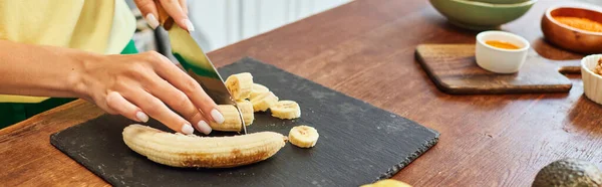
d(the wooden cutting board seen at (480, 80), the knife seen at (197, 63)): 37.9 centimeters.
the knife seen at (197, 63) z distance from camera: 108.1 centimeters.
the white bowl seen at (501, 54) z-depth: 121.7 centimeters.
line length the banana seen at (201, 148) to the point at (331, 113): 20.0 centimeters.
